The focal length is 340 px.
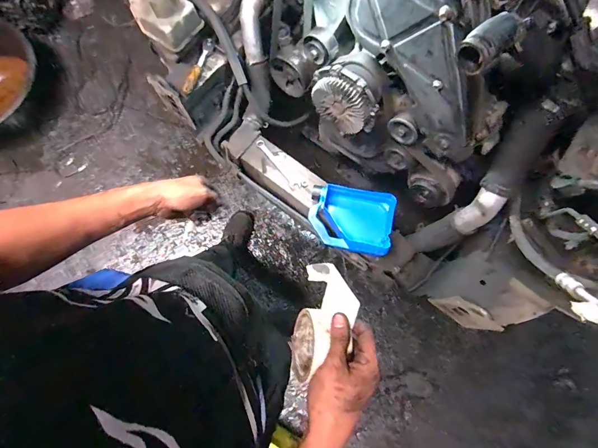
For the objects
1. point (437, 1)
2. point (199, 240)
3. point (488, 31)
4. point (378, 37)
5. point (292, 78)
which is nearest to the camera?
point (488, 31)

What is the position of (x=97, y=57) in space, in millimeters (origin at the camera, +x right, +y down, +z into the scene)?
(-1014, -839, 1700)

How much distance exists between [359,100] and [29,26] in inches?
74.08

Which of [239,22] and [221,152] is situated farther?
[221,152]

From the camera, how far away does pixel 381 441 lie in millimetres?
1347

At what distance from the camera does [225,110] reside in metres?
1.055

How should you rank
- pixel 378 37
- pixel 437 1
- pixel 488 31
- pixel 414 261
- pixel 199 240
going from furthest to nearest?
pixel 199 240 → pixel 414 261 → pixel 378 37 → pixel 437 1 → pixel 488 31

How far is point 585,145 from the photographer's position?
2.179 ft

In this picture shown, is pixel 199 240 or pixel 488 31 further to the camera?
pixel 199 240

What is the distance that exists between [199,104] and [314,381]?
92.1 cm

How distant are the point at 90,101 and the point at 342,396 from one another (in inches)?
71.42

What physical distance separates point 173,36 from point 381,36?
0.540 m

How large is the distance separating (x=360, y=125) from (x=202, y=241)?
965 mm

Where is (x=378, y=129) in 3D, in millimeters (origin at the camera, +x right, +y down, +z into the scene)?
(202, -239, 854)

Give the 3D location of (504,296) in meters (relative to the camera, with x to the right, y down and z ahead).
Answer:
(0.641, 0.226, 1.051)

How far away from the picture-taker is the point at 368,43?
0.639 metres

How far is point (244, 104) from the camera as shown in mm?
1046

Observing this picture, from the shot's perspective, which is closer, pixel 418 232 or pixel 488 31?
pixel 488 31

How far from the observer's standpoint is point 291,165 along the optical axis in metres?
0.991

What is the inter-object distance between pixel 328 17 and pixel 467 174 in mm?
485

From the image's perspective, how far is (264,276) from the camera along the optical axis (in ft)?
4.833

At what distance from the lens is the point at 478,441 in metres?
1.194

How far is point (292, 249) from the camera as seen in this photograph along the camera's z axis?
1.470 meters
